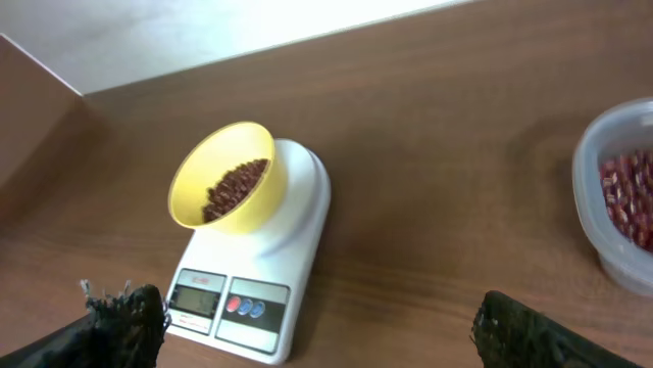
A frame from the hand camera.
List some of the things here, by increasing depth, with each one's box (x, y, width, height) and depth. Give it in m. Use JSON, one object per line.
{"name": "clear plastic container", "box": [572, 98, 81, 198], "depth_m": 0.203}
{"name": "white digital kitchen scale", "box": [167, 139, 164, 225], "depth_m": 0.305}
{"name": "yellow bowl", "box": [168, 122, 119, 112], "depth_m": 0.361}

